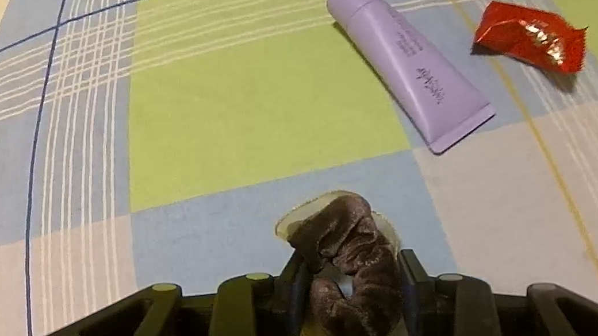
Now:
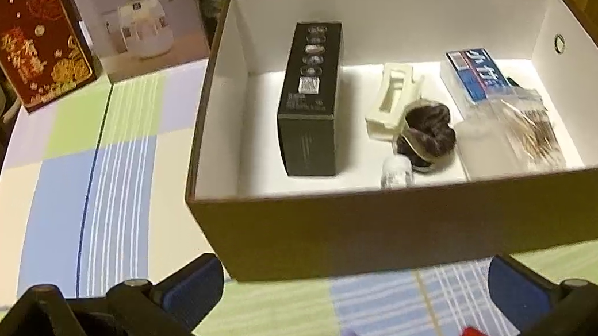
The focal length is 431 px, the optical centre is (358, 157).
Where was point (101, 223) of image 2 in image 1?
out of view
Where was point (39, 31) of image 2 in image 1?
out of view
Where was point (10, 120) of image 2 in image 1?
hidden
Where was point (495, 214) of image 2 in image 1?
out of view
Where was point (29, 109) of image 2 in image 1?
out of view
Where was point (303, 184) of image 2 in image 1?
out of view
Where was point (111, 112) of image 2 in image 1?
out of view
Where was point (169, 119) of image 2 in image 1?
out of view
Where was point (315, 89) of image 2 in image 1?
out of view
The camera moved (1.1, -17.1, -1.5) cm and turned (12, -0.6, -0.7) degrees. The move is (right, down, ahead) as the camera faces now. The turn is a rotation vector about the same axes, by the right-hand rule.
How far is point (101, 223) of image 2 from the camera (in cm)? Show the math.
Same point in image 1: out of view, so can't triangulate
Depth ≈ 34.5 cm
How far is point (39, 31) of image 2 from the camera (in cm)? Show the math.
Same point in image 1: out of view, so can't triangulate
Depth ≈ 36.1 cm
